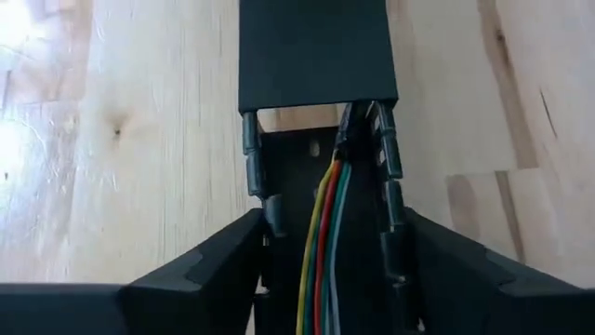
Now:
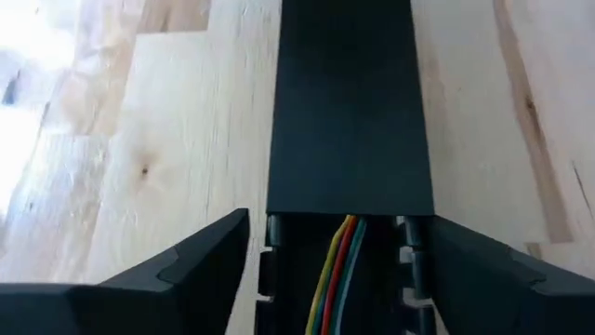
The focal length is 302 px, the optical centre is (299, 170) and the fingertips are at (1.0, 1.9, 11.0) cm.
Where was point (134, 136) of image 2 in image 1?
[103, 98]
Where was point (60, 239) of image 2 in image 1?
[40, 205]
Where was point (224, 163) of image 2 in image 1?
[197, 119]
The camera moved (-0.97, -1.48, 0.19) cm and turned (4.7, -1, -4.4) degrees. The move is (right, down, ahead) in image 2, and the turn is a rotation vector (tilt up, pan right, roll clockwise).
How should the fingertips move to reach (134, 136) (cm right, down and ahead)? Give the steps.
Match in image 1: (103, 98)
Lens distortion: small
Corrected for the turn = (103, 98) rotated by (-4.7, 1, 4.4) degrees = (119, 110)
Shift in y = 110 - 136 = -26 px
Pixels from centre = 110 - 170 = -60 px
Depth = (focal length · move down - pixels from centre · move ahead) / shift = (302 · (-1.48) - (-60) · 0.19) / (-26) = (-446.96 - (-11.4)) / (-26) = -435.56 / (-26) = 16.8 cm
Right of the camera = (x - centre x) · depth / focal length = (134 - 299) · 16.8 / 302 = -9.2 cm
Down from the camera = (y - centre y) · depth / focal length = (136 - 170) · 16.8 / 302 = -1.9 cm
Offset = (right, down, depth) - fingertips = (-9.2, -1.9, 16.8) - (1.0, 1.9, 11.0) = (-10.2, -3.8, 5.8) cm
Is that point where the fingertips would close? no
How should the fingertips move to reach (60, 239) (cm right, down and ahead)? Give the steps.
Match in image 1: (40, 205)
Lens distortion: small
Corrected for the turn = (40, 205) rotated by (-4.7, 1, 4.4) degrees = (44, 210)
Shift in y = 210 - 239 = -29 px
Pixels from centre = 210 - 170 = 40 px
Depth = (focal length · move down - pixels from centre · move ahead) / shift = (302 · (-1.48) - 40 · 0.19) / (-29) = (-446.96 - 7.6) / (-29) = -454.56 / (-29) = 15.7 cm
Right of the camera ≈ -12.6 cm
Down from the camera ≈ 3.7 cm
Offset = (right, down, depth) - fingertips = (-12.6, 3.7, 15.7) - (1.0, 1.9, 11.0) = (-13.6, 1.8, 4.7) cm
Is that point where the fingertips would close? no
